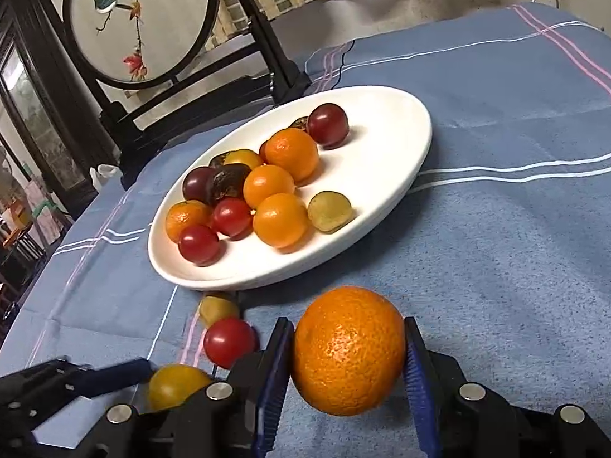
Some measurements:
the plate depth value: 26.2 cm
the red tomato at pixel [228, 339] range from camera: 17.2 cm
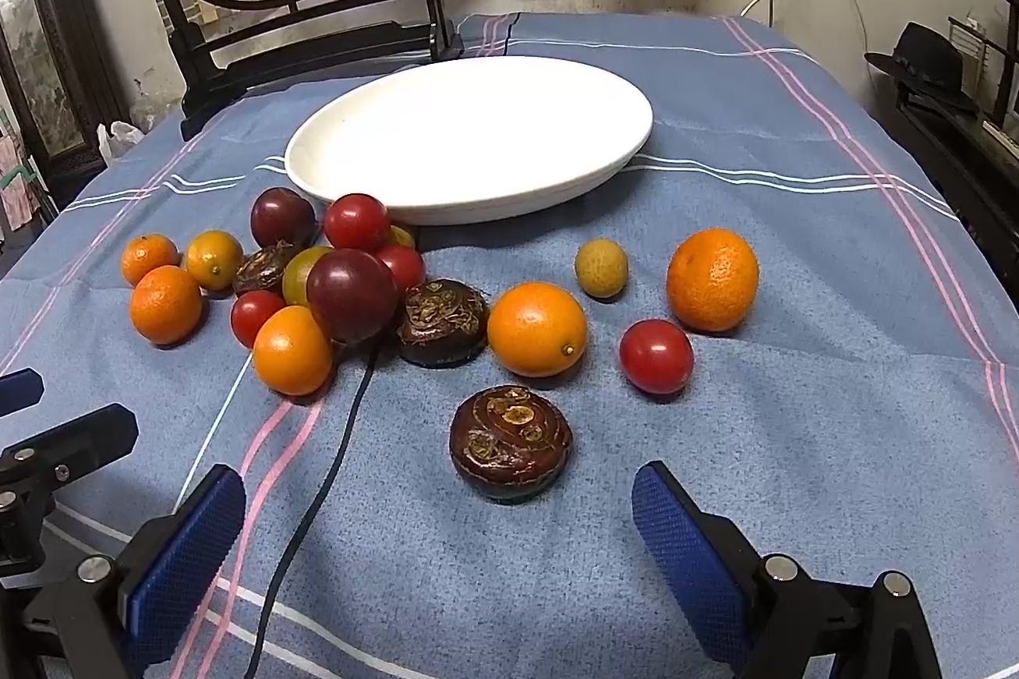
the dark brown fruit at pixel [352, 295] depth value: 18.4 cm
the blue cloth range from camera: 12.2 cm
